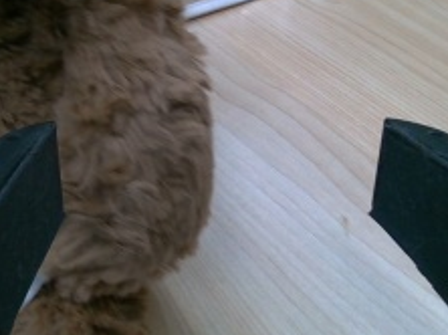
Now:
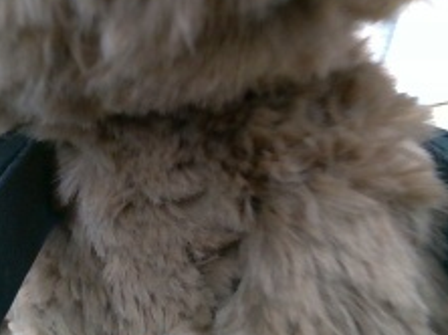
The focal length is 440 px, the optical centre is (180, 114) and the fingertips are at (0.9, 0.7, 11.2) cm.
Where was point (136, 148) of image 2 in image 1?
out of view
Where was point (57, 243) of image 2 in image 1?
out of view
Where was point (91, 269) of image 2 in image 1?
out of view
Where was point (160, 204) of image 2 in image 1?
[2, 43]
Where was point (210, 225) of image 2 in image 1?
[39, 50]
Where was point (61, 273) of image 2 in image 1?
out of view
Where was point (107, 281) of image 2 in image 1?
out of view
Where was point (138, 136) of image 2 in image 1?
out of view
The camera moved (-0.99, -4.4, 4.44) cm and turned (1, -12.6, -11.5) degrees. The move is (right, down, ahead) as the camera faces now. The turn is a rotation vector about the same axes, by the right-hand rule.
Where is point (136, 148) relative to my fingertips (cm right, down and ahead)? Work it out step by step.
Match in image 1: out of view, so can't triangulate
Estimated depth ≈ 7.9 cm
Right of the camera = (x - centre x) · depth / focal length = (136 - 180) · 7.9 / 440 = -0.8 cm
Down from the camera = (y - centre y) · depth / focal length = (148 - 114) · 7.9 / 440 = 0.6 cm
Offset = (right, down, depth) - fingertips = (-0.8, 0.6, 7.9) - (0.9, 0.7, 11.2) = (-1.7, -0.1, -3.3) cm
Between the fingers? maybe
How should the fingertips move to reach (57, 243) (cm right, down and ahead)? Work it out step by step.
Match in image 1: out of view, so can't triangulate
Estimated depth ≈ 9.0 cm
Right of the camera = (x - centre x) · depth / focal length = (57 - 180) · 9.0 / 440 = -2.5 cm
Down from the camera = (y - centre y) · depth / focal length = (243 - 114) · 9.0 / 440 = 2.6 cm
Offset = (right, down, depth) - fingertips = (-2.5, 2.6, 9.0) - (0.9, 0.7, 11.2) = (-3.4, 1.9, -2.2) cm
Between the fingers? maybe
